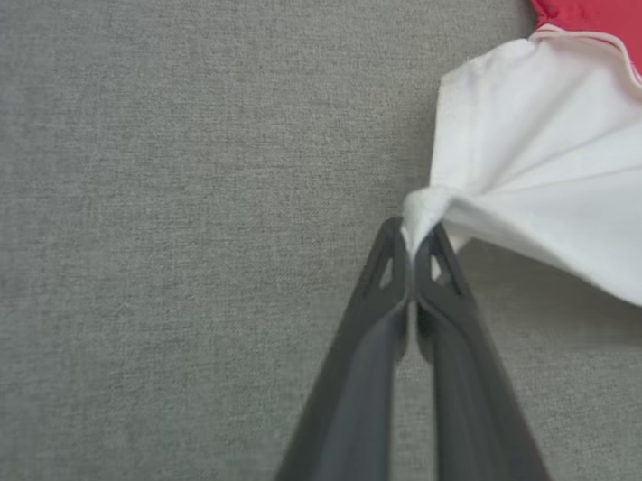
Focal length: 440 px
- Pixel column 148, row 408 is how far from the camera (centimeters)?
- Close to 15.9 centimeters.
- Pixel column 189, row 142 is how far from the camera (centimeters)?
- Close to 17.9 centimeters.
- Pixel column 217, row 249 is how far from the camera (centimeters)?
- Close to 17.0 centimeters.
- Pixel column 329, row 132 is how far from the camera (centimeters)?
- Close to 18.3 centimeters.
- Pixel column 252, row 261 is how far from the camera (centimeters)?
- Close to 17.0 centimeters.
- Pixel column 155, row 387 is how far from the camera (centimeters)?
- Close to 16.1 centimeters.
